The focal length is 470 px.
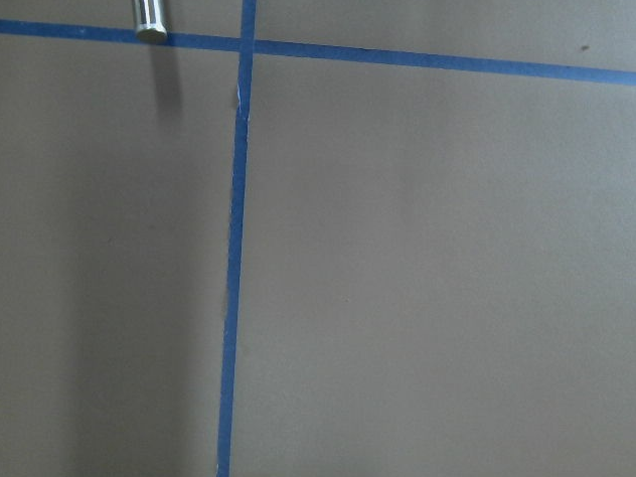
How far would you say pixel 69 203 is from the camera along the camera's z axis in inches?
13.48

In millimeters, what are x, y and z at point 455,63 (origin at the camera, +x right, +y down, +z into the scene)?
(105, -134, 355)

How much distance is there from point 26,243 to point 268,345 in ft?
0.635

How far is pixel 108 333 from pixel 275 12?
27.0cm

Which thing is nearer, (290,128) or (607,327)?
(290,128)

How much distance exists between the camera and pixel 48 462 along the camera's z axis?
352 mm

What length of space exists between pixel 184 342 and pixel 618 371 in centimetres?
34.8

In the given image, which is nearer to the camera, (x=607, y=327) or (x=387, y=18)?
(x=387, y=18)

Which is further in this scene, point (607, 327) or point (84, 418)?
point (607, 327)

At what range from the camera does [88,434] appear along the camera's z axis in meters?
0.353

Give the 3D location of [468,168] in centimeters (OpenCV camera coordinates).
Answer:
(11.7, -5.4, 36.0)

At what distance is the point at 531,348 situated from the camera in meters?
0.372

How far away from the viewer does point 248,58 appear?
0.345m

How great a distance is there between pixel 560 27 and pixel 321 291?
0.276m

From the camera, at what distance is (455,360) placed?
36.8cm

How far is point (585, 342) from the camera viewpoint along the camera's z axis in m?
0.374

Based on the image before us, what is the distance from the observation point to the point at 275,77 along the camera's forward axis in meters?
0.347

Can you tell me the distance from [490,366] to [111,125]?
34.4 centimetres

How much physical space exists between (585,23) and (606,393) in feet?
0.971

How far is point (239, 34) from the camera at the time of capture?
13.53 inches

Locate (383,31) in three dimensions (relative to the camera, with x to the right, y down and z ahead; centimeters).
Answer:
(5.0, -15.6, 35.1)
